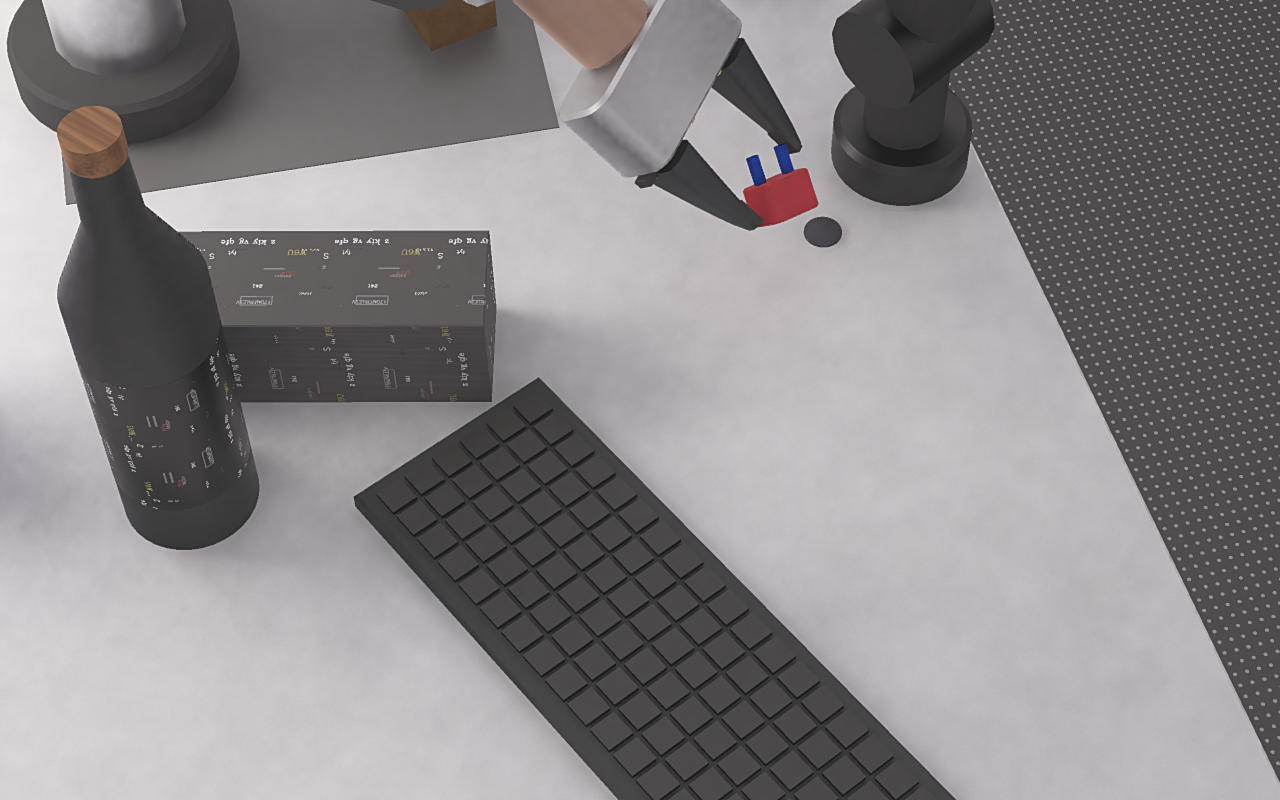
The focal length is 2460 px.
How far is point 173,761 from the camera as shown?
1.283 meters

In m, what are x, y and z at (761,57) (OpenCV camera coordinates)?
(0.078, -0.219, 1.577)

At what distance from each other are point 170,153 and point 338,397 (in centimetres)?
22.6

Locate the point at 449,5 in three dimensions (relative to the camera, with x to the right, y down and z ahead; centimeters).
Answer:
(-12.1, -25.0, 155.9)

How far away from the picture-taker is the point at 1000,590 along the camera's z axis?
1.339 m

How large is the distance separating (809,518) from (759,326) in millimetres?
137

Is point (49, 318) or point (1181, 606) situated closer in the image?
point (1181, 606)

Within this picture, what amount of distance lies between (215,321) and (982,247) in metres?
0.484

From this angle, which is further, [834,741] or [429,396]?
[429,396]

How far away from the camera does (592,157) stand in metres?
1.528

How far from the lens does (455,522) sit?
53.10 inches

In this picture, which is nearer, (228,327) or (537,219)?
(228,327)

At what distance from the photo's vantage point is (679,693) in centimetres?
128.4

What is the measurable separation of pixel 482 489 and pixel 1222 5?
173.6 cm

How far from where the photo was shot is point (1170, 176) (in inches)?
105.75

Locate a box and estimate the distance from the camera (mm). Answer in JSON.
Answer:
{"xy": [355, 313], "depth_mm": 1365}

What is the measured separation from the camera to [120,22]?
1.490 metres

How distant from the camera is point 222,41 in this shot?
1.541 meters

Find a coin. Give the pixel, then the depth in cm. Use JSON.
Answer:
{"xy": [822, 232], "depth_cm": 148.7}
